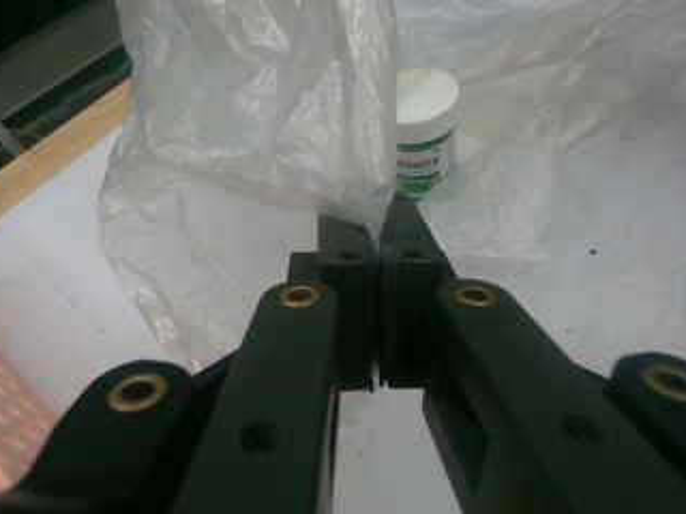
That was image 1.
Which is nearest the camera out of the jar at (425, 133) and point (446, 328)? point (446, 328)
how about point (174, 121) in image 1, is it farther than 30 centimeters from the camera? nope
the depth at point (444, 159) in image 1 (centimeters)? 21.6 centimeters
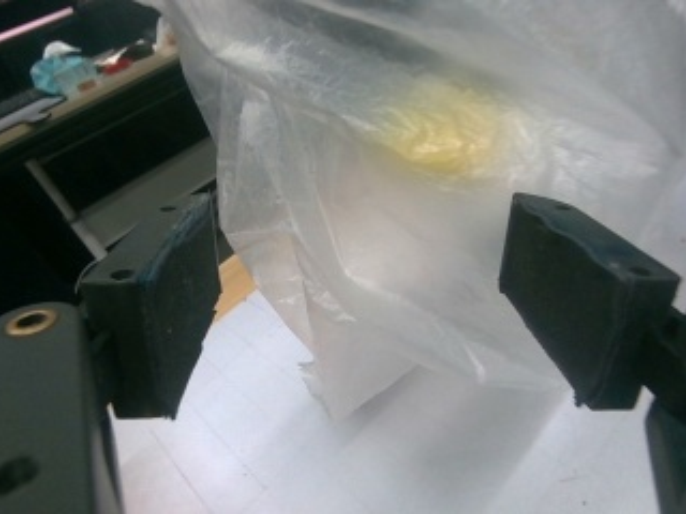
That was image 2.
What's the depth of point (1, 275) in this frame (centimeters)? 145.4 centimeters
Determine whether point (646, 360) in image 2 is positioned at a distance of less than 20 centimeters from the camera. yep
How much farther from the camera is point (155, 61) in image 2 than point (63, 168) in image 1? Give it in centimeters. 73.7 centimeters
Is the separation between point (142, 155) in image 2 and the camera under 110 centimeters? nope
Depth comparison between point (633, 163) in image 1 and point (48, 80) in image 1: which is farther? point (48, 80) in image 1
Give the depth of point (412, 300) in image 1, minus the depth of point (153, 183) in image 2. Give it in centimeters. -151.3 centimeters
